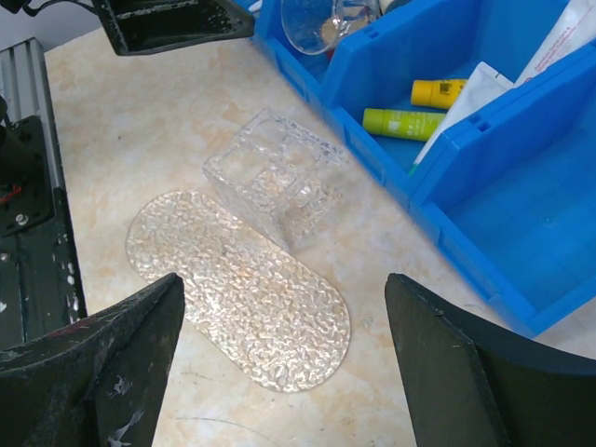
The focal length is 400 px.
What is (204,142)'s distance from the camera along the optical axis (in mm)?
524

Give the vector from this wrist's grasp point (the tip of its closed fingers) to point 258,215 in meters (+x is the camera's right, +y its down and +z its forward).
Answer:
(-0.034, -0.029, 0.237)

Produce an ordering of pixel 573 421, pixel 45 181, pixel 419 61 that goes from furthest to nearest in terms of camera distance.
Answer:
pixel 45 181, pixel 419 61, pixel 573 421

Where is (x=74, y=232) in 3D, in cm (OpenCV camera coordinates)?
(-27.4, 1.1, 49.2)

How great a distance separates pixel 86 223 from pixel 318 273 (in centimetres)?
29.8

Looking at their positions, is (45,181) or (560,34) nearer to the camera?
(560,34)

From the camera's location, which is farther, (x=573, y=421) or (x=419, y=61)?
(x=419, y=61)

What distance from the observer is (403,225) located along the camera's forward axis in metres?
0.422

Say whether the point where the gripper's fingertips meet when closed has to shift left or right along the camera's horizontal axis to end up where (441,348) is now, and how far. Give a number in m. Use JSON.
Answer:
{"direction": "right", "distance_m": 0.039}

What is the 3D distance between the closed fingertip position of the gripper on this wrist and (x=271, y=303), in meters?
0.265

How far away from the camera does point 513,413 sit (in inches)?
2.57

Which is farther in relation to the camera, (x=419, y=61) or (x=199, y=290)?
(x=419, y=61)

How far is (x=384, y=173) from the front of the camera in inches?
15.82

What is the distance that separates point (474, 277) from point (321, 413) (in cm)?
17.9

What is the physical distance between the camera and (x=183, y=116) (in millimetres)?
552

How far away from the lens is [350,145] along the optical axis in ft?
1.469

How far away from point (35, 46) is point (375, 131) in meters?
0.625

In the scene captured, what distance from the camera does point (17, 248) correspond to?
489mm

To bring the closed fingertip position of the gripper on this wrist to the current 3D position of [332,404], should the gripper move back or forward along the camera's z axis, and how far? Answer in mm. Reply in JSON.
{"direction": "forward", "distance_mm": 205}

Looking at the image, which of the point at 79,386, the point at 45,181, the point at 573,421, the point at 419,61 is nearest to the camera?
the point at 573,421

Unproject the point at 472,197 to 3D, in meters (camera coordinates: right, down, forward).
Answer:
(0.182, -0.027, 0.420)

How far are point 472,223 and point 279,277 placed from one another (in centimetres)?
20.4

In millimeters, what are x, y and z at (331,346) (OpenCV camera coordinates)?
(32, 116, 376)

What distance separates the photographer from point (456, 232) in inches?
13.76

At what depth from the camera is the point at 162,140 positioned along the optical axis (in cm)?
53.9

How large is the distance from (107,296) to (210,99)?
0.293 m

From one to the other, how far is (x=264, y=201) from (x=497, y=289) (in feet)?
0.823
